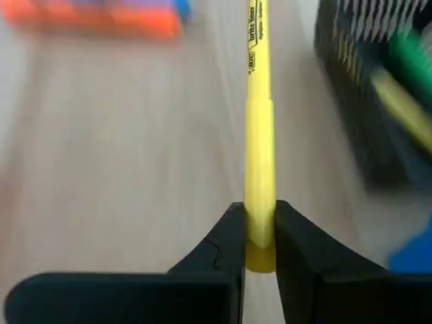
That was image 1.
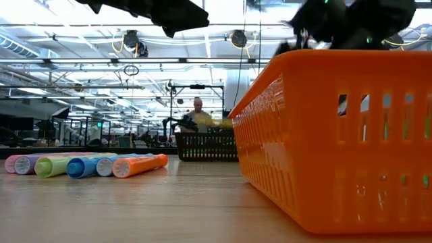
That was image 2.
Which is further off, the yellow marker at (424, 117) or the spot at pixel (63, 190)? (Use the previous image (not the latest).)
the yellow marker at (424, 117)
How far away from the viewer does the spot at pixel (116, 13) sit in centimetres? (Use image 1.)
19.8 cm
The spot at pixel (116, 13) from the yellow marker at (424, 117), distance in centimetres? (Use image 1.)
22.0 cm
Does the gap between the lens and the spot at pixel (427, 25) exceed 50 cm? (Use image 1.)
no
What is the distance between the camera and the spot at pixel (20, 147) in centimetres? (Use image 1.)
16.5 cm
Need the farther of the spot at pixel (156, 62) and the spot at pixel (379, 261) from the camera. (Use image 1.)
the spot at pixel (156, 62)
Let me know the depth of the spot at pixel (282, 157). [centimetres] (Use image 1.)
17.3 cm
